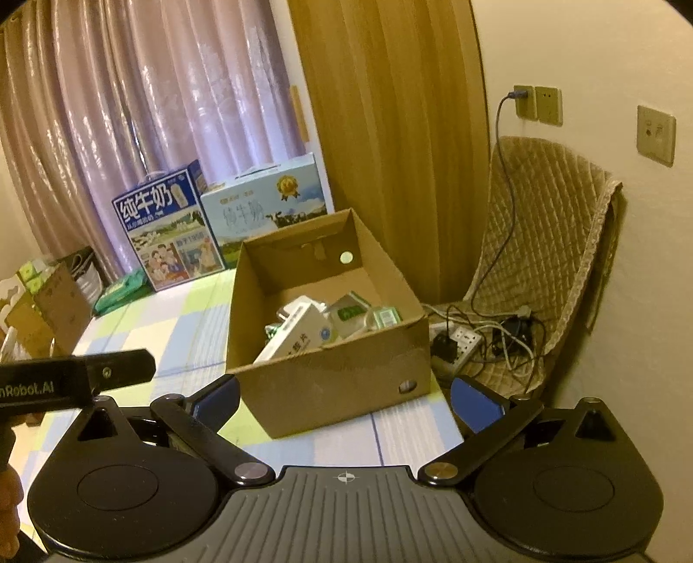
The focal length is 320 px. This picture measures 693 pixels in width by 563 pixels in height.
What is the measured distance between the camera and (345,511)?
0.156ft

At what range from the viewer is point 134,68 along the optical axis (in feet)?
3.397

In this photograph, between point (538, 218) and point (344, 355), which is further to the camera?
point (538, 218)

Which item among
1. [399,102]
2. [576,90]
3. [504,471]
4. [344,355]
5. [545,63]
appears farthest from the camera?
[399,102]

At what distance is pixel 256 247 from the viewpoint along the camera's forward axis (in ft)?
1.870

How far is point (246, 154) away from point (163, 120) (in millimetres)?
487

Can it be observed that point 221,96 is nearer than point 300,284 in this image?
No

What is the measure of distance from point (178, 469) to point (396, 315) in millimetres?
389

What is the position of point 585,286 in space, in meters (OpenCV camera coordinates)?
(0.494, -0.029, 0.532)

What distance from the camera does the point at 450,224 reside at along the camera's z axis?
960 mm

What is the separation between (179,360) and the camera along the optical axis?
53.2cm

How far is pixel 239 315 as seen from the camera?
41.6 cm

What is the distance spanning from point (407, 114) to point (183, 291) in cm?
73.1

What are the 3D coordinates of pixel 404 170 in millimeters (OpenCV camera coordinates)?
(164, -357, 835)

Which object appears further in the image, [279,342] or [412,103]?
[412,103]

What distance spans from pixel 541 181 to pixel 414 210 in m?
0.395

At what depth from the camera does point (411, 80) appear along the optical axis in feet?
2.262

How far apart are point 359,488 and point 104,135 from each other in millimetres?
1896

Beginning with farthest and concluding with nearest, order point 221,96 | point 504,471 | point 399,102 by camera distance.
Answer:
point 221,96, point 399,102, point 504,471

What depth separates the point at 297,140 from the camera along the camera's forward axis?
1439mm

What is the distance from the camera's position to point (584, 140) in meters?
0.467

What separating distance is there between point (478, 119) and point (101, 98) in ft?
5.633

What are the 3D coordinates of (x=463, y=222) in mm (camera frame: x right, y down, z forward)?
(376, -248, 963)
